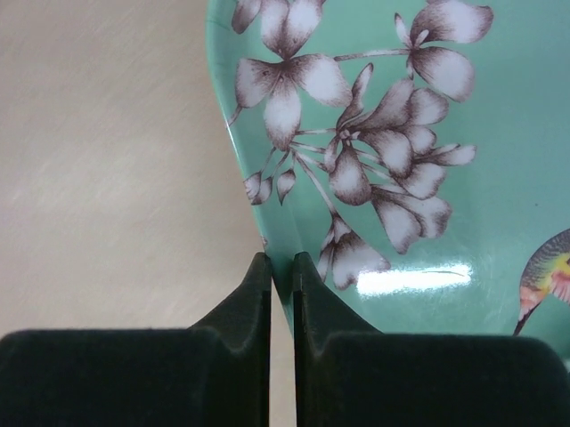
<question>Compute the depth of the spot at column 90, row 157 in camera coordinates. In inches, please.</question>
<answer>Roughly 5.8 in.</answer>
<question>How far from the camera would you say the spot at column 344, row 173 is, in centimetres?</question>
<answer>Roughly 14.3 cm.</answer>
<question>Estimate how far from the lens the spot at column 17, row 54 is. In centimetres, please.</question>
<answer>Roughly 13.8 cm.</answer>
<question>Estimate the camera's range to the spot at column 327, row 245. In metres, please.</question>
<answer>Roughly 0.151 m.</answer>
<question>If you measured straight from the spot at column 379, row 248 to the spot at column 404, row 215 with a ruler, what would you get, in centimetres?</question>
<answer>Roughly 1.6 cm.</answer>
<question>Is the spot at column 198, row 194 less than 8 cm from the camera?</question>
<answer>Nope.</answer>
